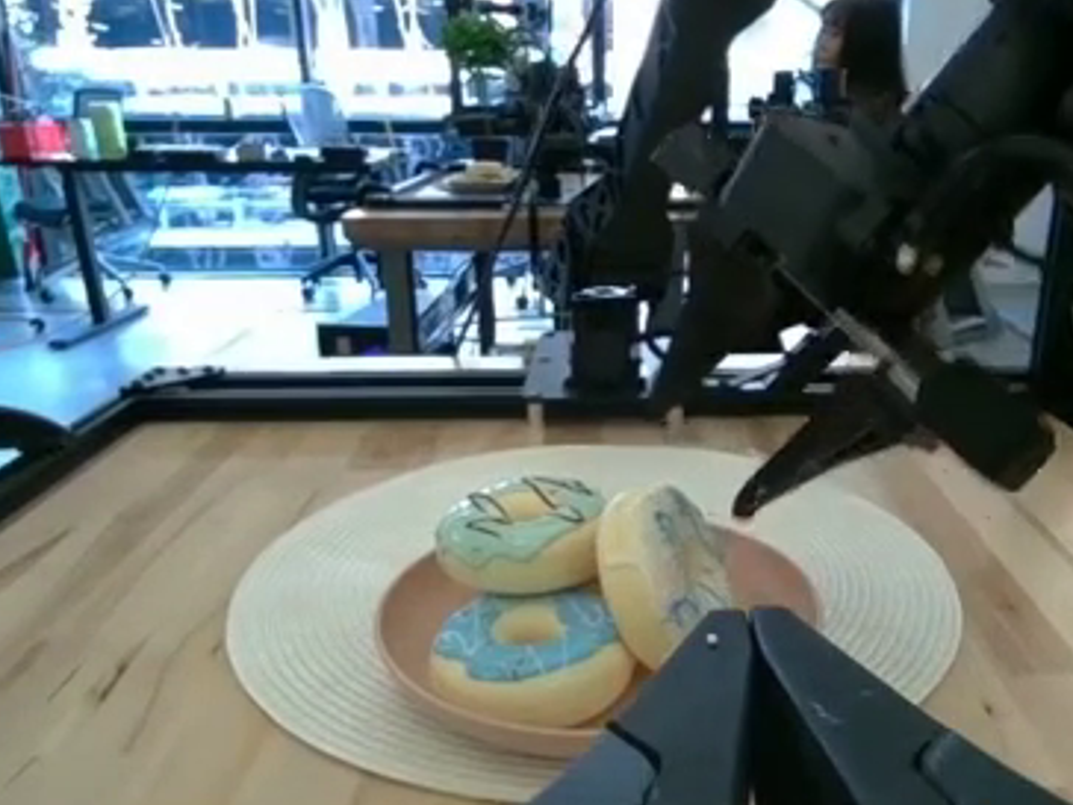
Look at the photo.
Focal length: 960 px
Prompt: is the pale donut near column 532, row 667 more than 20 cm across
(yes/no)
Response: no

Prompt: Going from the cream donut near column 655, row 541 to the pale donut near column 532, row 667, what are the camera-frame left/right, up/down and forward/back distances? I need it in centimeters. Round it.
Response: 5 to the left, then 5 down, then 1 back

